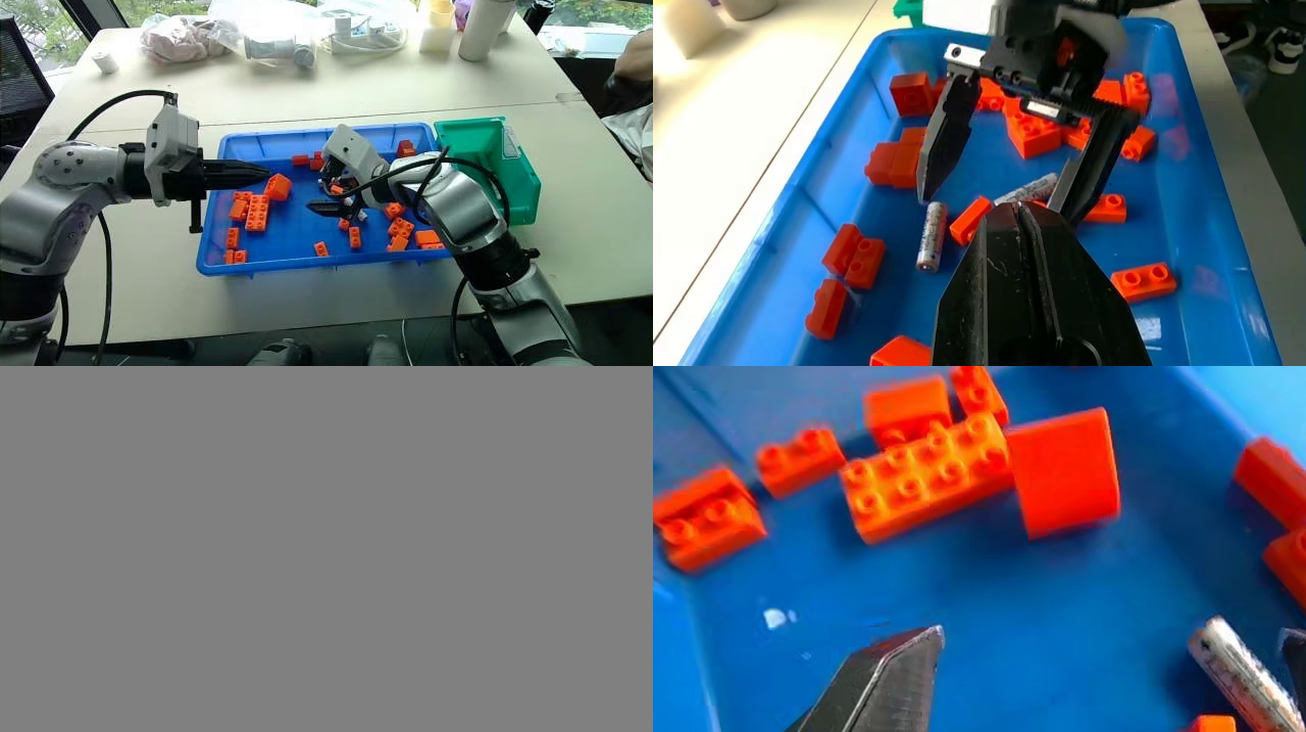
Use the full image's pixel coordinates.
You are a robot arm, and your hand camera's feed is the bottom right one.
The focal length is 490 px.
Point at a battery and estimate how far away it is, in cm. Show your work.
Position in the image: (1251, 695)
Opposite edges: (1241, 714), (1279, 683)
Span in pixels = √((1279 - 1241)² + (714 - 683)²) = 49 px
Physical span ≈ 1.3 cm
Depth = focal length × physical span / span in pixels = 490 × 1.3 / 49 = 13.0 cm
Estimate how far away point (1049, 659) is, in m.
0.146
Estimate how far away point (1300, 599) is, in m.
0.145
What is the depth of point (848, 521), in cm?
17.2
